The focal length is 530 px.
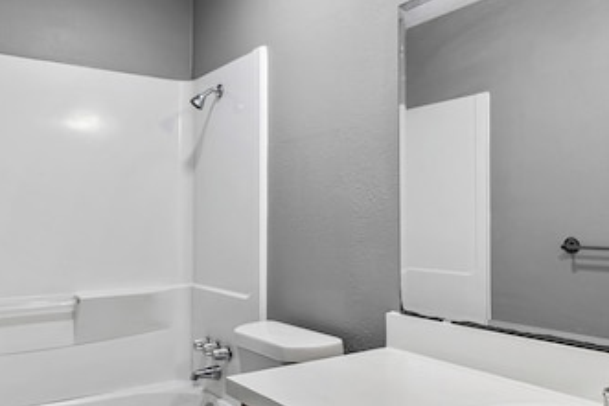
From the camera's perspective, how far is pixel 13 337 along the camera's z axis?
7.65ft

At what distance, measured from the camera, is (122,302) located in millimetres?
2603

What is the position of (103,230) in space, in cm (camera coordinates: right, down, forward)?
(-99, 14, 261)

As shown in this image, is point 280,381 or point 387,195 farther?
point 387,195

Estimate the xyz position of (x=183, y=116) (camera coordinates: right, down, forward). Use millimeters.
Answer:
(-658, -465, 2869)

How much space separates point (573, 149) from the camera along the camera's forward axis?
4.01 ft

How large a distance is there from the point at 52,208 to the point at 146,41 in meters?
0.99

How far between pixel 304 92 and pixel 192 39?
1171 millimetres

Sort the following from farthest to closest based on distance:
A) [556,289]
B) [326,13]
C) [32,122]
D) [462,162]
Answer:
[32,122], [326,13], [462,162], [556,289]

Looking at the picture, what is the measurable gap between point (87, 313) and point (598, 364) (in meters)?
2.17

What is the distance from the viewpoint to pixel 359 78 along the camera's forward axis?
178 centimetres

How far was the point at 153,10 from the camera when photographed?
9.17 ft

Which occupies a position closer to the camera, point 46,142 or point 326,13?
point 326,13

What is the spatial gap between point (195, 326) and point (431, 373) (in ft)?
5.47

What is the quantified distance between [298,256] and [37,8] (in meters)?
1.72

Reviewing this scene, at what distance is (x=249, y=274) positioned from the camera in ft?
7.66

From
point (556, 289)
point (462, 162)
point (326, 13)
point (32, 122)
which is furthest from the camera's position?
point (32, 122)

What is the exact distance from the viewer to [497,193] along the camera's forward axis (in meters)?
1.39

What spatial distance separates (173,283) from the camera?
9.18 feet

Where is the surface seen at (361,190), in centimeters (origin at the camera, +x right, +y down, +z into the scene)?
(19, -4, 177)

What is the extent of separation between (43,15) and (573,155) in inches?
93.1

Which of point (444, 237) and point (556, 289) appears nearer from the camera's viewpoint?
point (556, 289)

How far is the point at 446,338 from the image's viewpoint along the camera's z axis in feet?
4.67
